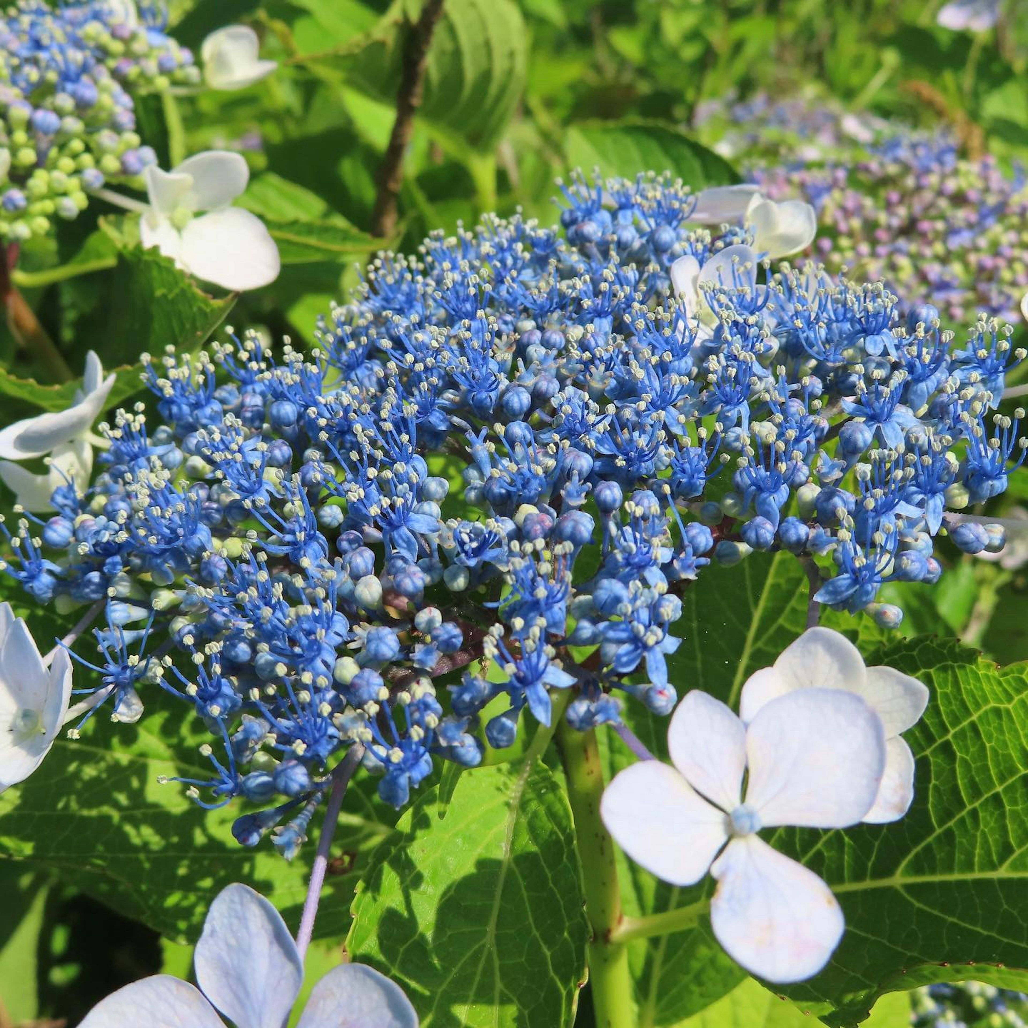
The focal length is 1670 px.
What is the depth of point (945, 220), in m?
0.311
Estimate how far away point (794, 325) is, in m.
0.198
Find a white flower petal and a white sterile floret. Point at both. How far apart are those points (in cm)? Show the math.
White flower petal: at (773, 913), depth ≈ 16.3 cm
White sterile floret: at (728, 818), depth ≈ 17.0 cm
Gap in the image plane ≈ 0.9 cm
Depth gap = 17.0 - 16.3 = 0.7 cm
Distance = sqrt(gap in the image plane^2 + depth gap^2) = sqrt(0.9^2 + 0.7^2) = 1.1 cm
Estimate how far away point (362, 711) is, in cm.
17.3
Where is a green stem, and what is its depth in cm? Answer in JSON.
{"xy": [660, 922], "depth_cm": 18.9}
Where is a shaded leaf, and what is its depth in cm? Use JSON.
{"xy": [645, 152], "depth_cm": 29.0}
